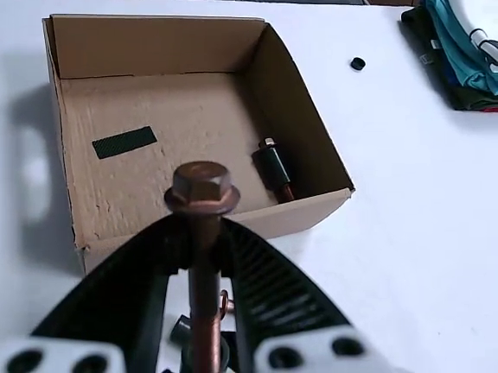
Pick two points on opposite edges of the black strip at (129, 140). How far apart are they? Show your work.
True span: about 5.1 cm
Edges: (95, 150), (154, 134)
Span in pixels = sqrt((154 - 95)^2 + (150 - 134)^2) = 61 px
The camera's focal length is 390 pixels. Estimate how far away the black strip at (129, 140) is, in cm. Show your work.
Distance from the camera = focal length * true span / span in pixels = 390 * 5.1 / 61 = 32.6 cm
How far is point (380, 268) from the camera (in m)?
0.328
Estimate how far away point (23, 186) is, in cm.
29.1
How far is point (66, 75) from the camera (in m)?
0.344
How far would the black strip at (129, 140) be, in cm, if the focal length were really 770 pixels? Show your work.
Distance from the camera = focal length * true span / span in pixels = 770 * 5.1 / 61 = 64.4 cm
